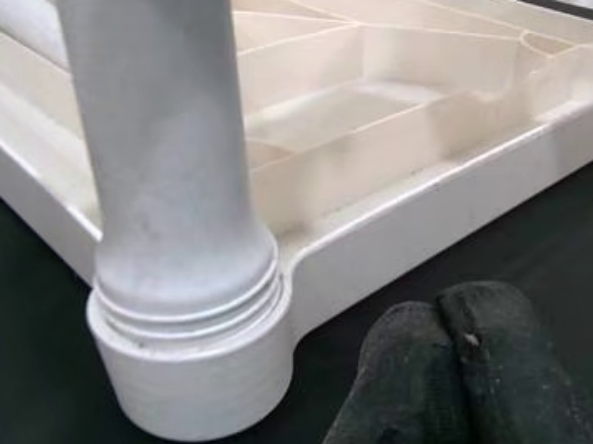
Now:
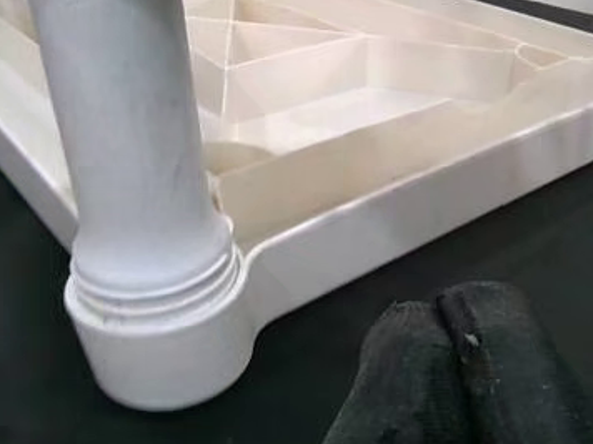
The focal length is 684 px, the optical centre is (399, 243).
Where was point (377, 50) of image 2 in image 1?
[376, 39]
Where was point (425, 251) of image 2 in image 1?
[454, 252]
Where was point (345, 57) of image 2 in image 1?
[343, 46]
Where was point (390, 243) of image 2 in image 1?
[422, 245]
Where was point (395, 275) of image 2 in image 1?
[427, 278]
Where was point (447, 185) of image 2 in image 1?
[477, 181]
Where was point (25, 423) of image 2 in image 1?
out of view
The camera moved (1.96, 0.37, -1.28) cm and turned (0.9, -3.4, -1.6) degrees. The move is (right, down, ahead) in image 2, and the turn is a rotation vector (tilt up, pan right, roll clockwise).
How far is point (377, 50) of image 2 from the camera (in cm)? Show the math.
Match in image 1: (376, 39)
Lens distortion: small
Without the rotation = (376, 39) rotated by (-0.9, 3.4, 1.6) degrees = (422, 51)
Shift in x = 422 - 377 = 45 px
Pixels from centre = 422 - 399 = 23 px
Depth = (focal length * move right - pixels from centre * move ahead) / shift = (684 * 1.96 - 23 * (-1.28)) / 45 = (1340.64 - (-29.44)) / 45 = 1370.08 / 45 = 30.4 cm
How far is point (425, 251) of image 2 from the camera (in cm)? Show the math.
Match in image 1: (454, 252)
Lens distortion: small
Without the rotation = (454, 252) rotated by (-0.9, 3.4, 1.6) degrees = (495, 265)
Shift in x = 495 - 425 = 70 px
Pixels from centre = 495 - 399 = 96 px
Depth = (focal length * move right - pixels from centre * move ahead) / shift = (684 * 1.96 - 96 * (-1.28)) / 70 = (1340.64 - (-122.88)) / 70 = 1463.52 / 70 = 20.9 cm
